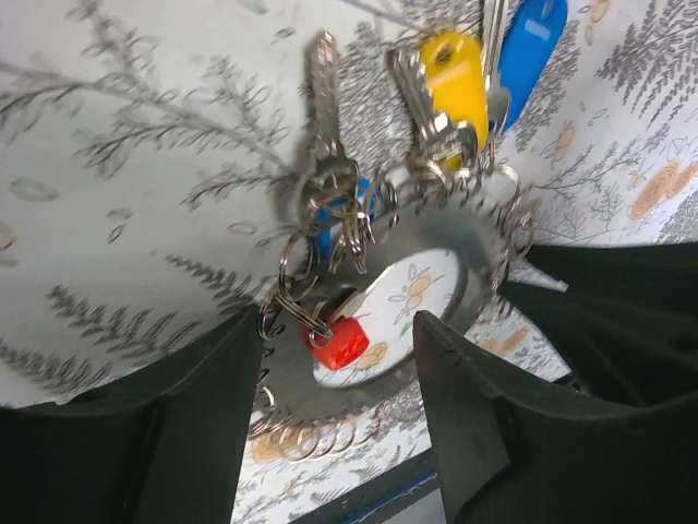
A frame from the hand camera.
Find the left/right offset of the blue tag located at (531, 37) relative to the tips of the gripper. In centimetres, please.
6.4 cm to the right.

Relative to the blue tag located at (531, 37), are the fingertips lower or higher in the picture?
Lower.

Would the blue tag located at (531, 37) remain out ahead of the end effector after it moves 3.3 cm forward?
Yes.

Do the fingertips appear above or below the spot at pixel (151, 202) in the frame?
Below.

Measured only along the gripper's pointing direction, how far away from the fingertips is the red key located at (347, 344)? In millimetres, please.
Around 6 mm.

